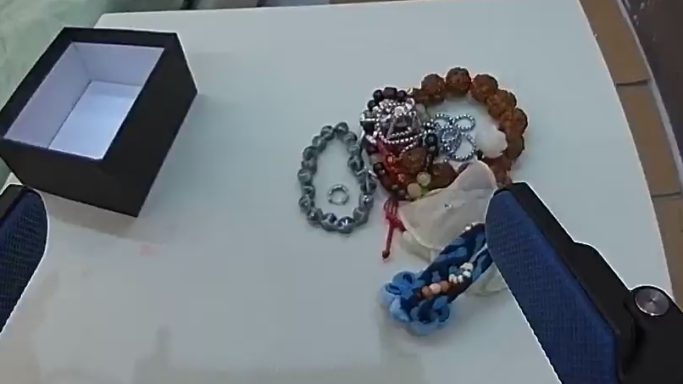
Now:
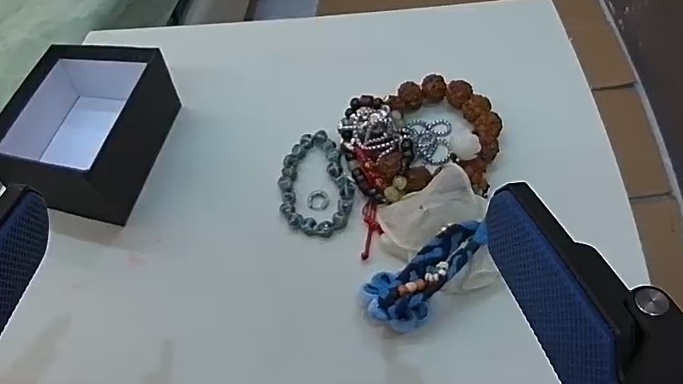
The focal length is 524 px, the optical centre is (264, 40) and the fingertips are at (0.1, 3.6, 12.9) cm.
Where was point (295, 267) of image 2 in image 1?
[311, 262]
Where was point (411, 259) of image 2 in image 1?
[433, 259]
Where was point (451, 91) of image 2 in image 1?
[476, 85]
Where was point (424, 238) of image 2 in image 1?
[448, 237]
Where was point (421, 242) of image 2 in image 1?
[444, 241]
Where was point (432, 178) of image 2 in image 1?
[457, 175]
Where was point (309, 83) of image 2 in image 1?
[330, 72]
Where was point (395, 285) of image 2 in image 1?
[418, 285]
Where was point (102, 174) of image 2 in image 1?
[116, 162]
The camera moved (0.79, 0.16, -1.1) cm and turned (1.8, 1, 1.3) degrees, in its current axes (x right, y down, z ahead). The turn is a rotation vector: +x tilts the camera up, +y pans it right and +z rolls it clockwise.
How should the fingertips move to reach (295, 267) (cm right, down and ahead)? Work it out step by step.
Match in image 1: (311, 262)
Lens distortion: too large to triangulate
Depth ≈ 27.3 cm
Right of the camera ≈ 1.7 cm
Down from the camera ≈ 12.7 cm
Offset = (right, down, depth) − fingertips = (1.7, 12.7, 27.3) − (0.1, 3.6, 12.9) = (1.6, 9.1, 14.4) cm
Is that point where the fingertips would close? no
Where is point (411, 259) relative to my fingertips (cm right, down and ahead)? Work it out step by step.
Match in image 1: (433, 259)
Lens distortion: too large to triangulate
Depth ≈ 26.0 cm
Right of the camera ≈ 8.0 cm
Down from the camera ≈ 12.0 cm
Offset = (right, down, depth) − fingertips = (8.0, 12.0, 26.0) − (0.1, 3.6, 12.9) = (7.9, 8.4, 13.1) cm
Is that point where the fingertips would close? no
